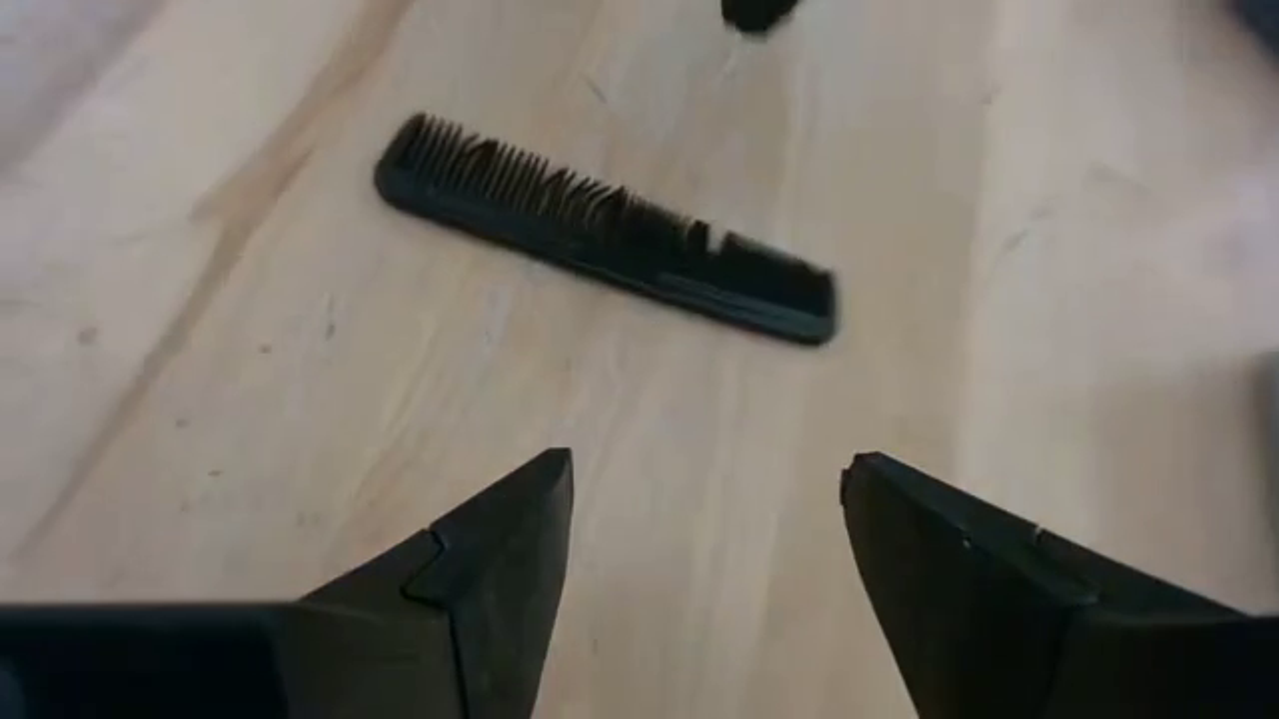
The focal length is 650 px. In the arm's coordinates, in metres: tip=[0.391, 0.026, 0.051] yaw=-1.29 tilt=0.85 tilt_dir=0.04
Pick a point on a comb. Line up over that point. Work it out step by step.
Comb: at (606, 226)
Where the gripper would land: (633, 530)
Offset right in the image ≈ -0.011 m
Offset up in the image ≈ 0.080 m
Image right, in the arm's axes = (cos(yaw), sin(yaw)) = (cos(-1.29), sin(-1.29)) = (0.277, -0.961)
Image up, in the arm's axes = (-sin(yaw), cos(yaw)) = (0.961, 0.277)
Move = offset right × image right + offset up × image up = -0.011 × (0.277, -0.961) + 0.080 × (0.961, 0.277) = (0.074, 0.033) m
Goal = tip + move = (0.391, 0.026) + (0.074, 0.033) = (0.465, 0.059) m
Length of the move = √(0.074² + 0.033²) = 0.081 m
Lined up before moving (within 0.02 m)? 0.081 ≥ 0.02, so no
